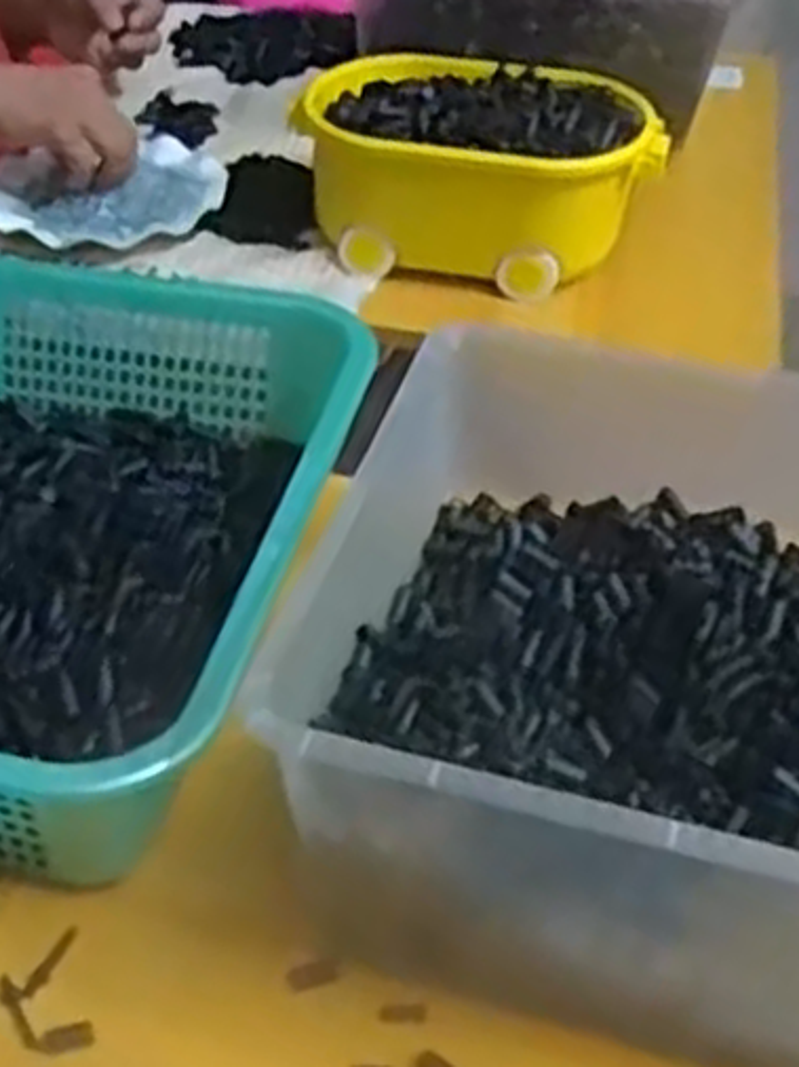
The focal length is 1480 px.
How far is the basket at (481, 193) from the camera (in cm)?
106.8
